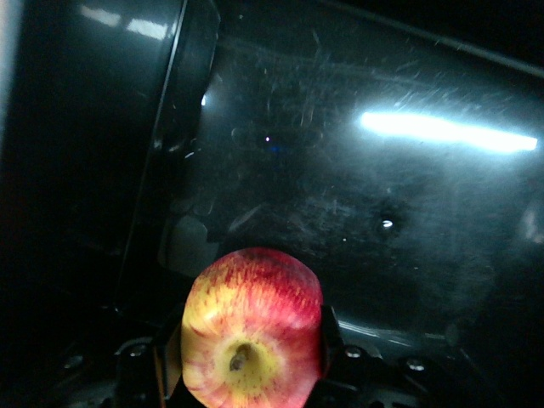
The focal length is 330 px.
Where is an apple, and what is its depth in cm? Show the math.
Position in the image: (252, 327)
Edges: (181, 327), (320, 327)
Size in the image = 320 − 181 = 139 px
Real size ≈ 5.7 cm
Depth = focal length × real size ÷ size in the image = 330 × 5.7 ÷ 139 = 13.5 cm
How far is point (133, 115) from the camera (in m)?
0.168
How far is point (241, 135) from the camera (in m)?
0.188
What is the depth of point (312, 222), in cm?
19.8
